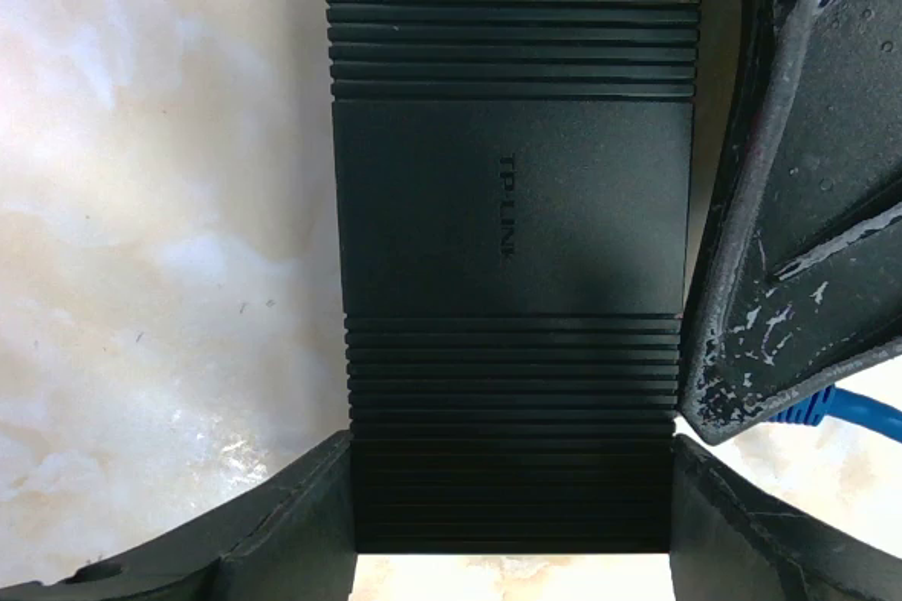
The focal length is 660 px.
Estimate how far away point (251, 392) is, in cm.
15.1
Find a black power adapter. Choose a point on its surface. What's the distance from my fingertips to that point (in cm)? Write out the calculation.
Where the fingertips would meet: at (510, 453), depth: about 14.9 cm
Black power adapter: at (515, 103), depth: about 11.9 cm
Forward = object depth - fingertip depth = 11.9 - 14.9 = -3.0 cm
Right of the fingertips: about 0.1 cm
Down from the fingertips: about -6.7 cm
Distance = sqrt(forward^2 + right^2 + down^2) = sqrt((-3.0)^2 + 0.1^2 + (-6.7)^2) = 7.3 cm
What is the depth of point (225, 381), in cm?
14.9
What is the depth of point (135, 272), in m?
0.140
